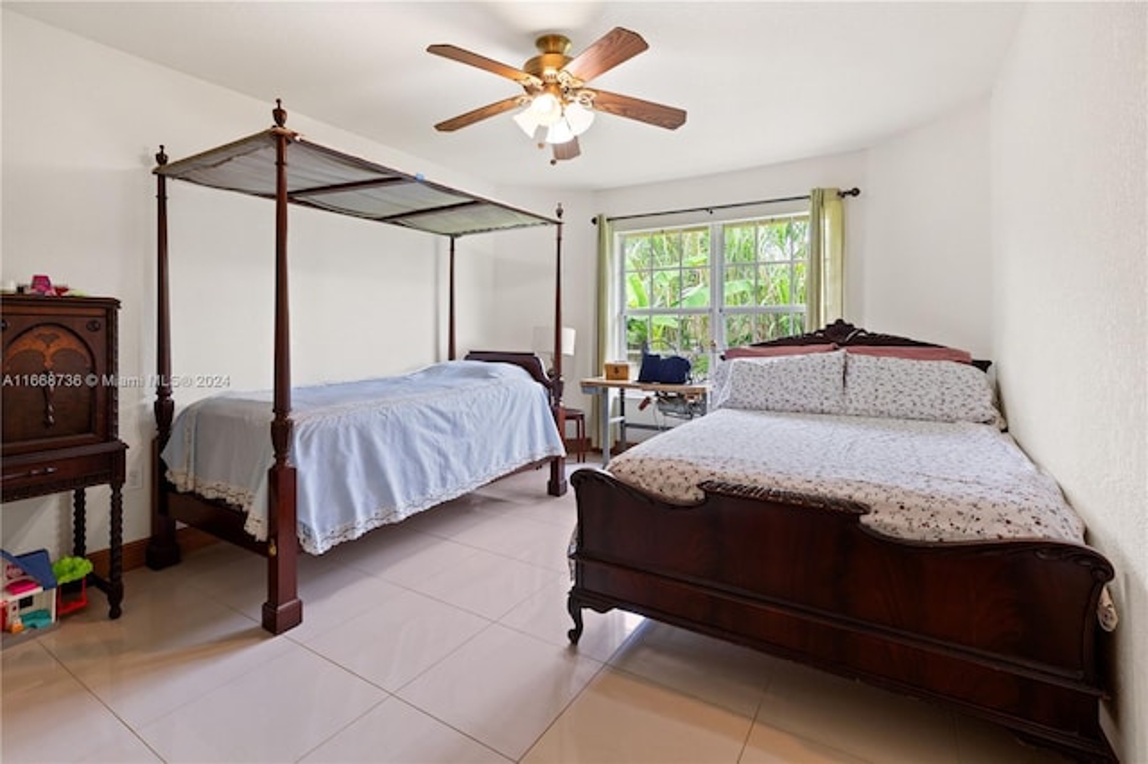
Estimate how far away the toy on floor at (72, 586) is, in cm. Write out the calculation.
Edge pixels: (70, 555), (75, 613)
Physical size ~ 24.0 cm
Apparent size = sqrt((75 - 70)**2 + (613 - 555)**2) = 58 px
Focal length ~ 540 px
Depth = focal length * physical size / apparent size = 540 * 24.0 / 58 = 223.4 cm
